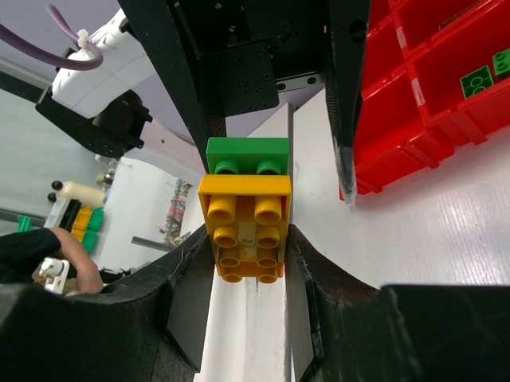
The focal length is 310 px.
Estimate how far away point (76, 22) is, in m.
0.622
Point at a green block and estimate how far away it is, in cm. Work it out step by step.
Pixel: (231, 155)
Edges: (207, 156), (288, 156)
Apparent size = 288 − 207 = 81 px
True size ≈ 3.0 cm
Depth = focal length × true size ÷ apparent size = 310 × 3.0 ÷ 81 = 11.5 cm
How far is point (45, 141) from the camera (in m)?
2.469
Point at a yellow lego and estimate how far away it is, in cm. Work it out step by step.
Pixel: (245, 207)
Edges: (207, 228), (287, 229)
Apparent size = √((287 − 207)² + (229 − 228)²) = 80 px
True size ≈ 3.0 cm
Depth = focal length × true size ÷ apparent size = 310 × 3.0 ÷ 80 = 11.6 cm
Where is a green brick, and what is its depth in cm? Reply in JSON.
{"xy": [476, 81], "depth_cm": 38.5}
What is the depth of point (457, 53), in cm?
39.0
